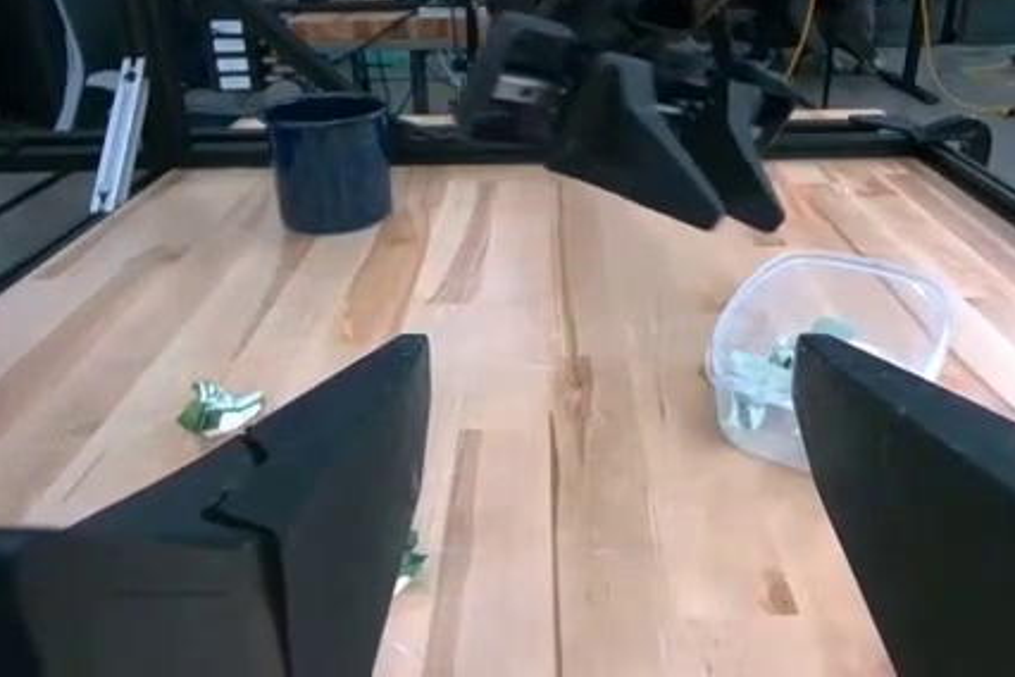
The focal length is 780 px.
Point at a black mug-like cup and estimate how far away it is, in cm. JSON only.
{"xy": [327, 127], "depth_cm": 57.2}
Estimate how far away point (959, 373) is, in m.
0.417
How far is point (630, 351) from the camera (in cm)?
44.0
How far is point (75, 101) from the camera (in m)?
0.771
